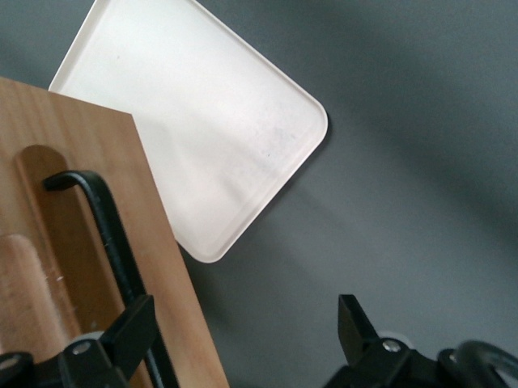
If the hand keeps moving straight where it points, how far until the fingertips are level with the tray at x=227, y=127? 10.9 inches.
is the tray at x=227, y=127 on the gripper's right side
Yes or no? No.
